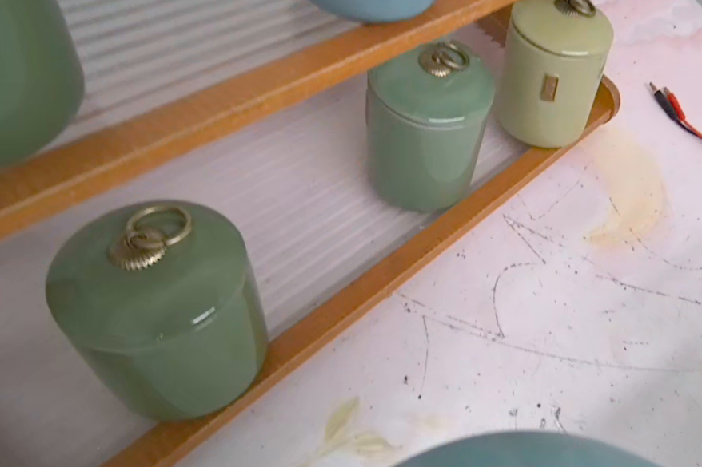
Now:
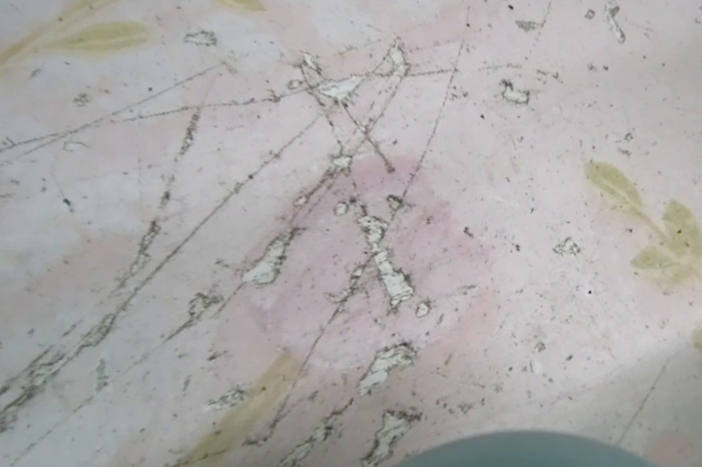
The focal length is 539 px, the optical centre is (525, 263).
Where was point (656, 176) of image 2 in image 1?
out of view
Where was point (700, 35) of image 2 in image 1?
[615, 412]
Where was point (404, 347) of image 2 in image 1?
out of view
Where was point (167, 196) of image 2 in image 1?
out of view
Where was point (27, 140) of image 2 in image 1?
out of view
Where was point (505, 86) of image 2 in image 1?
out of view
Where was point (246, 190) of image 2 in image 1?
out of view
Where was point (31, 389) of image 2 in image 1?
out of view
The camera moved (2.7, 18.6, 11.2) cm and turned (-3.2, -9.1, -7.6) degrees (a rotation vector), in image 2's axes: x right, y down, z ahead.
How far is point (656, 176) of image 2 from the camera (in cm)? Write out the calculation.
Match in image 1: out of view, so can't triangulate
Depth by eye ≈ 20.6 cm
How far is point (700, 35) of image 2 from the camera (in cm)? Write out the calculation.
Match in image 1: (615, 412)
Lens distortion: small, but non-square pixels can throw off triangulation
Depth by eye ≈ 24.9 cm
